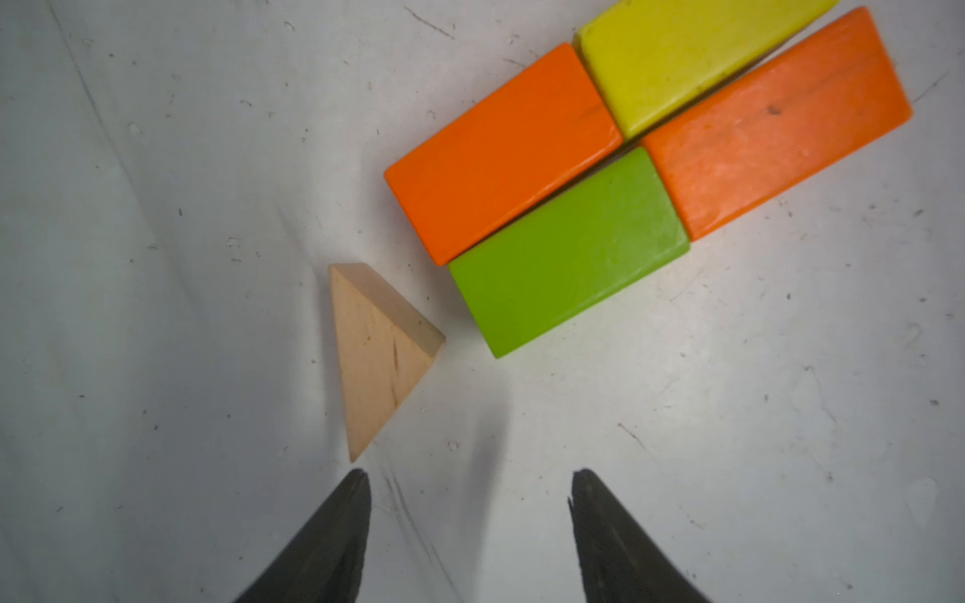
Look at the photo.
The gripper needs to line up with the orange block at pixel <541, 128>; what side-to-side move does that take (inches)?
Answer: 0.7 right
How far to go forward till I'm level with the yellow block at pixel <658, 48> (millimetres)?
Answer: 42
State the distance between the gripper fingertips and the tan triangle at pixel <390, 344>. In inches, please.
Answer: 1.8
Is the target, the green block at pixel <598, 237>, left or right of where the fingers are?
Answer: right
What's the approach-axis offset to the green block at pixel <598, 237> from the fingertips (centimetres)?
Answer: 2.6
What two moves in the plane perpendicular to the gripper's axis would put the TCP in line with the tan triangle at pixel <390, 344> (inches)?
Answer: 1.0 left, then 1.2 up
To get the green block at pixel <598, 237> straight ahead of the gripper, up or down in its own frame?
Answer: up
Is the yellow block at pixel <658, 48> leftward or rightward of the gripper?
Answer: right
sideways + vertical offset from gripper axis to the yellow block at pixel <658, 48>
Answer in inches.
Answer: 1.9 right, then 4.0 up
